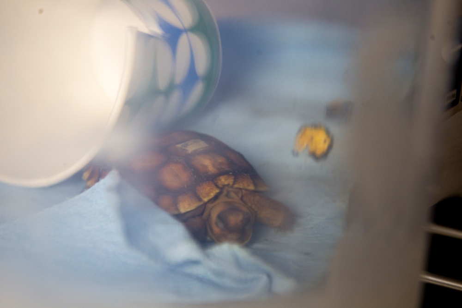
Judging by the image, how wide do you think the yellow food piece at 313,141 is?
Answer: 2.8 cm
